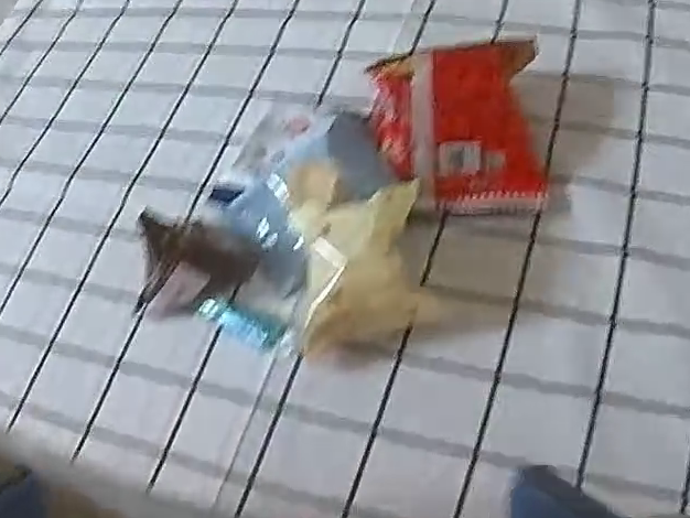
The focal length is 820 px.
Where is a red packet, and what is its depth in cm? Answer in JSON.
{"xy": [463, 131], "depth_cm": 40.7}
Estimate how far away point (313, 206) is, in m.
0.403
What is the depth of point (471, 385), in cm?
36.3
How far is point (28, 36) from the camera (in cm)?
61.6
